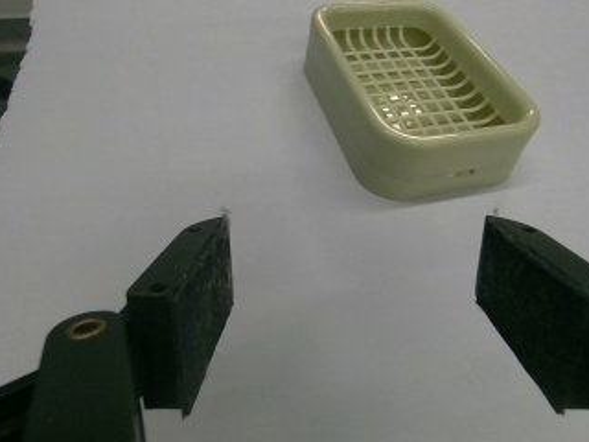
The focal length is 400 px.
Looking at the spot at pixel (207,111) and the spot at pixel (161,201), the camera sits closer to the spot at pixel (161,201).
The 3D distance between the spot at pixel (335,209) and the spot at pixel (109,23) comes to 19.6 centimeters.
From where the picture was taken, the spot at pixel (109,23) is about 25.5 centimeters away.
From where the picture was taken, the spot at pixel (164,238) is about 16.2 centimeters away.
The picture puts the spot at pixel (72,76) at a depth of 22.1 centimeters.
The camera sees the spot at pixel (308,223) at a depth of 17.1 centimeters.
